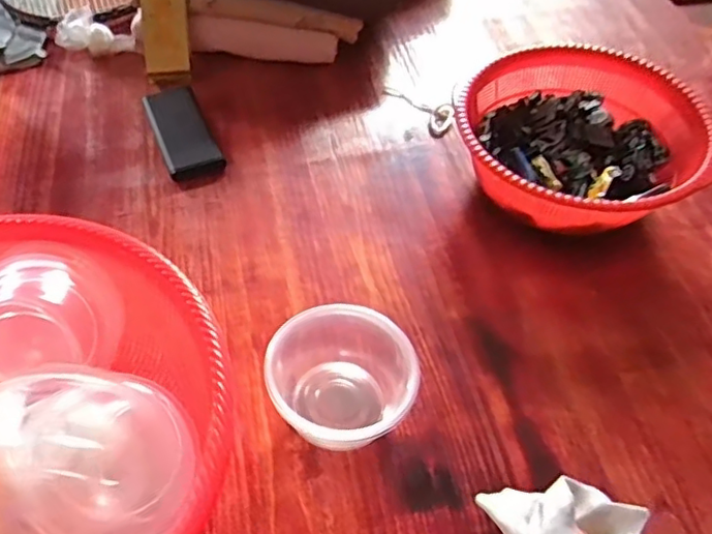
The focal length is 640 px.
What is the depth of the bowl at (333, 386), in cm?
51.6
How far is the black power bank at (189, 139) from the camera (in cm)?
73.7
